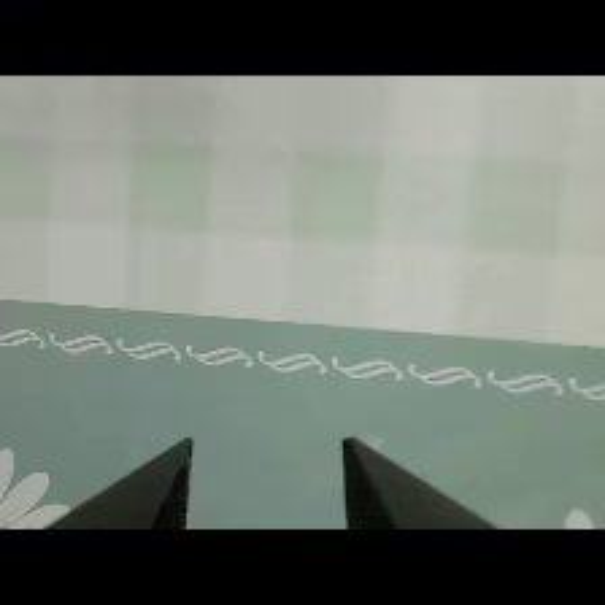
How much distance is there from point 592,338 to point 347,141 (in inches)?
5.73

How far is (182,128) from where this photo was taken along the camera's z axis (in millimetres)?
304

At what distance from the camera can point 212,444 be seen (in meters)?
0.310

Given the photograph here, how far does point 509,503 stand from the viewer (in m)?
0.293

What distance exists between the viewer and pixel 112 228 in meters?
0.312

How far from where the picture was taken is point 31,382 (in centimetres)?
32.2

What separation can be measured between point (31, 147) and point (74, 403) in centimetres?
13.3

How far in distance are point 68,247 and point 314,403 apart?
147 millimetres

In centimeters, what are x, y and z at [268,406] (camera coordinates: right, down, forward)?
(0.3, 3.5, 30.6)

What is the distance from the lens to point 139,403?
1.032 feet

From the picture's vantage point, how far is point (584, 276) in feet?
0.928

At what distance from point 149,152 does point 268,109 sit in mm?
62

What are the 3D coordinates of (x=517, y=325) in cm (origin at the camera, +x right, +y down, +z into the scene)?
(11.8, -0.5, 28.8)

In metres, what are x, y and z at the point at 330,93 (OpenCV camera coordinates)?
(0.032, -0.115, 0.293)

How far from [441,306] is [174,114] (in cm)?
16.0

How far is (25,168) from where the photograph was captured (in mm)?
316

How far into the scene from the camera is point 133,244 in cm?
31.1

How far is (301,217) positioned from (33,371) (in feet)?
0.520
